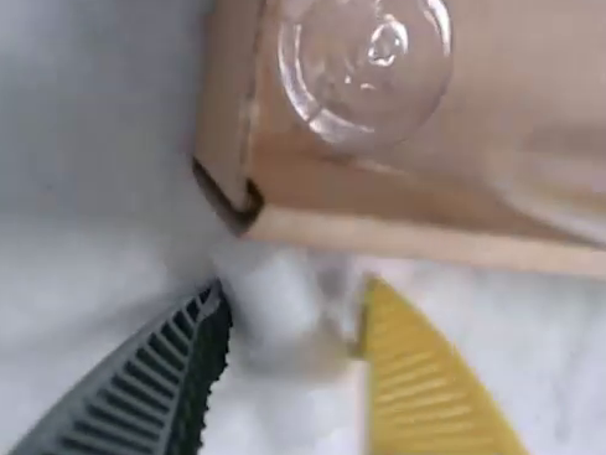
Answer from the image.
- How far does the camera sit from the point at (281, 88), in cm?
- 12.0 cm.
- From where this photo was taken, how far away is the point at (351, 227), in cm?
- 7.6 cm.
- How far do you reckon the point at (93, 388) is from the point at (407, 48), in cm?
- 9.6 cm.
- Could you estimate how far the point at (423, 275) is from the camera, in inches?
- 5.6 in.
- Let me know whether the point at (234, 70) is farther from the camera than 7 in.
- Nope.
